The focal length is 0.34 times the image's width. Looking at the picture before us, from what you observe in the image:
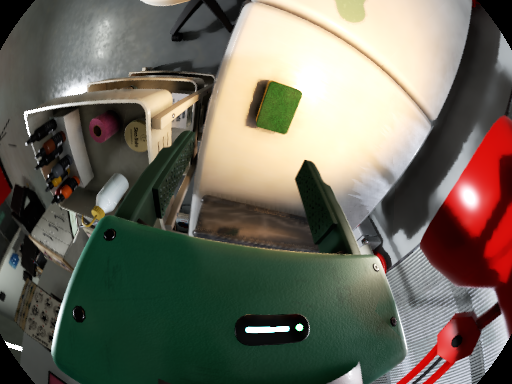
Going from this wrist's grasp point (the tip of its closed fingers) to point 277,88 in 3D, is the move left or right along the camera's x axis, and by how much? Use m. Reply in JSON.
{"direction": "right", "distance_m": 0.044}

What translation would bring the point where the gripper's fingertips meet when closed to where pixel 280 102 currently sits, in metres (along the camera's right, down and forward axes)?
(0.051, -0.133, 0.150)

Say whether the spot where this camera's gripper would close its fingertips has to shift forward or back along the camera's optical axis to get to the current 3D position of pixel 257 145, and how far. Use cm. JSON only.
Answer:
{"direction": "forward", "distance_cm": 24.1}

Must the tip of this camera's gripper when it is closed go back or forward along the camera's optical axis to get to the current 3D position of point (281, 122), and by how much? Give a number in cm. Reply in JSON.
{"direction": "forward", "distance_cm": 17.6}

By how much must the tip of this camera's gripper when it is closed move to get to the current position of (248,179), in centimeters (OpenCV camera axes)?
(-1.3, -0.1, 30.2)

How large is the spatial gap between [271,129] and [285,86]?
0.089 m

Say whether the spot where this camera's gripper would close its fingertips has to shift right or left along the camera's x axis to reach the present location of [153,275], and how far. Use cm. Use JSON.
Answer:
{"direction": "left", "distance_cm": 1.9}

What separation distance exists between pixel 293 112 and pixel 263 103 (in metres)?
0.059

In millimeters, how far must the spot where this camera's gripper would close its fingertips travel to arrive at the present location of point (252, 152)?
259

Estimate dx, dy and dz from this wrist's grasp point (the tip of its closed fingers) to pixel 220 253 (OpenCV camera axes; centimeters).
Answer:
(-0.4, 4.7, -9.7)

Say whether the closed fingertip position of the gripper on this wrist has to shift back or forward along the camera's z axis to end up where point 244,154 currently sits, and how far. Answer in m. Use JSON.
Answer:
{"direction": "forward", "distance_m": 0.255}

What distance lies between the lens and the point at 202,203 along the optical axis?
1.479ft

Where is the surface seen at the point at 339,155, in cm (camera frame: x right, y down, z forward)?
(21.0, -9.2, 40.3)

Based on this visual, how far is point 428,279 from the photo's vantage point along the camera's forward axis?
2.019 feet

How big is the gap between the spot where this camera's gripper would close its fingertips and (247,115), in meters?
0.233

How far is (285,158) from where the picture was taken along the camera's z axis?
408mm

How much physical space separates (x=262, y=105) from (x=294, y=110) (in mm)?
61

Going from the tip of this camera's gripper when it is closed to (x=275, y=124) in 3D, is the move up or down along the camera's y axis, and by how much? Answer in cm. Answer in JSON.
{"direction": "up", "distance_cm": 9.9}

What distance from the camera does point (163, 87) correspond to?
0.437 metres

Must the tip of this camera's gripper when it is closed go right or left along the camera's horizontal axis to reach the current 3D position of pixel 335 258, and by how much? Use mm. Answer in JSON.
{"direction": "right", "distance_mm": 34}
